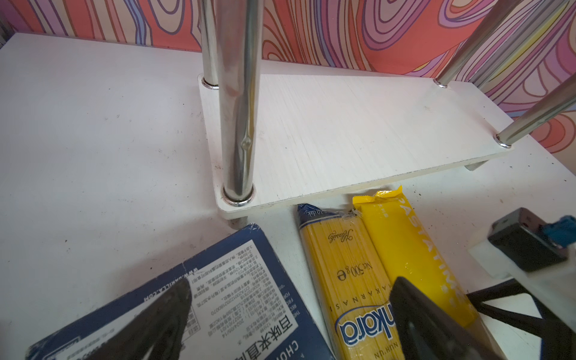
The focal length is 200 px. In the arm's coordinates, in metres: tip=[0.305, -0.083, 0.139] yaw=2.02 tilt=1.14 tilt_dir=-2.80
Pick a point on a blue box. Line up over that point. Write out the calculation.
Blue box: at (237, 298)
Where the gripper would land: (269, 308)
Offset right in the image: about -0.022 m
Offset up in the image: about 0.004 m
Image right, in the arm's axes = (cos(yaw), sin(yaw)) = (cos(2.02), sin(2.02)) = (-0.434, 0.901)
Image up, in the arm's axes = (-sin(yaw), cos(yaw)) = (-0.901, -0.434)
Move = offset right * image right + offset up * image up = -0.022 * (-0.434, 0.901) + 0.004 * (-0.901, -0.434) = (0.006, -0.022) m
New position = tip + move = (0.305, -0.083) + (0.006, -0.022) = (0.311, -0.105) m
Length of the move = sqrt(0.006^2 + (-0.022)^2) = 0.023 m
Lined up to begin with (within 0.02 m)? 0.023 >= 0.02, so no
